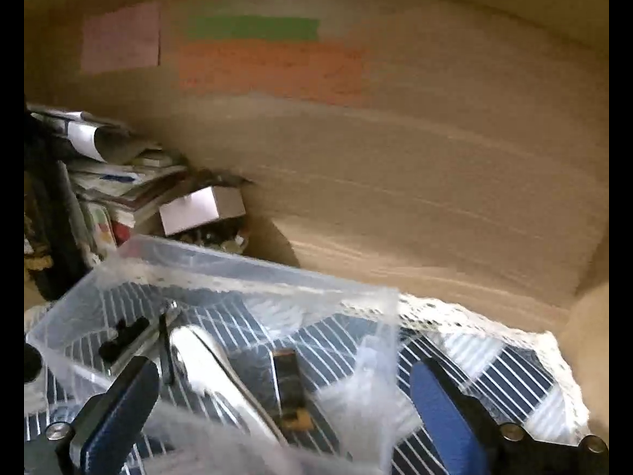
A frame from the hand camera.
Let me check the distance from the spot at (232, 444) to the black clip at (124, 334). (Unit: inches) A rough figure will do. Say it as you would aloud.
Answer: Seven inches.
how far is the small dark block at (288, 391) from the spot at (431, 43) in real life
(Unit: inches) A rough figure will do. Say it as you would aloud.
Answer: Thirteen inches.
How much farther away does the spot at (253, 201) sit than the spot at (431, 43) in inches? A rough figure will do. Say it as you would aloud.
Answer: Five inches.
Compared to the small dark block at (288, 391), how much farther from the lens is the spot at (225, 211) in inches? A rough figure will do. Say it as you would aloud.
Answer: Four inches.
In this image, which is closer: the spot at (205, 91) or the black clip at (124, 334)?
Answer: The black clip at (124, 334).
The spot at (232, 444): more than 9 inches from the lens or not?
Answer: Nope.
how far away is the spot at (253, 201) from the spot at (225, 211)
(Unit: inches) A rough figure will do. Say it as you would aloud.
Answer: Two inches.
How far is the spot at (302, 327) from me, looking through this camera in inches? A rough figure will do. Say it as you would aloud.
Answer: Twelve inches.
